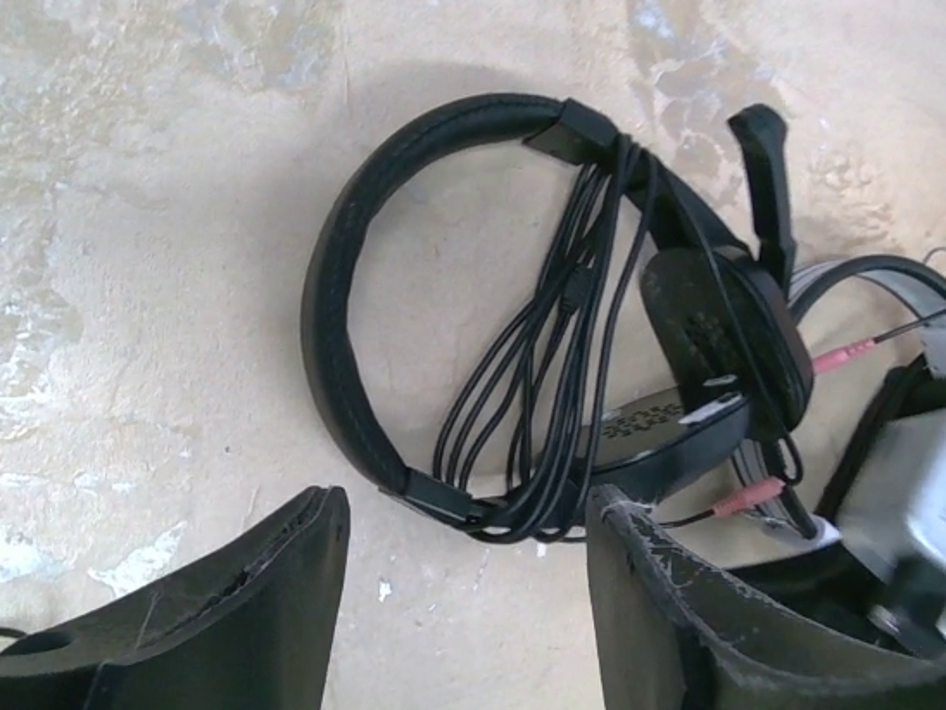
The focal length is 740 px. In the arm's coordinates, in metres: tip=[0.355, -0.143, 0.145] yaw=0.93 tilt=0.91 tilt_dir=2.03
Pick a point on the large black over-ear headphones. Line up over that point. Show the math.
Large black over-ear headphones: at (643, 448)
Spot straight below the gripper: (295, 431)
Error right in the picture ≈ 0.110 m
Error up in the picture ≈ -0.007 m
Picture right, in the arm's axes = (cos(yaw), sin(yaw)) = (cos(0.93), sin(0.93)) = (0.598, 0.802)
Picture up, in the arm's axes = (-sin(yaw), cos(yaw)) = (-0.802, 0.598)
Move = error right × picture right + error up × picture up = 0.110 × (0.598, 0.802) + (-0.007) × (-0.802, 0.598) = (0.071, 0.084) m
Goal = tip + move = (0.355, -0.143) + (0.071, 0.084) = (0.426, -0.059) m
Length of the move = √(0.071² + 0.084²) = 0.110 m
Already lined up (within 0.02 m)? 0.110 ≥ 0.02, so no
